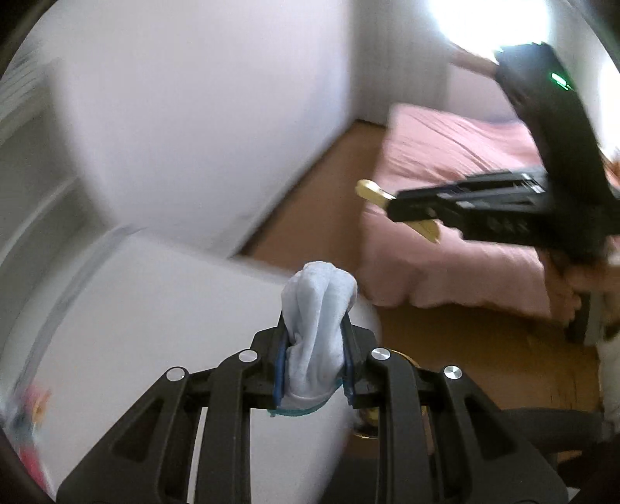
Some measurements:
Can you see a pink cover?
yes

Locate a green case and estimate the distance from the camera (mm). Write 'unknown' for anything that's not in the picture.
unknown

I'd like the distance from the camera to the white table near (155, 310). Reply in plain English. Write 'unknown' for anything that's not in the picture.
Maybe 213 mm.

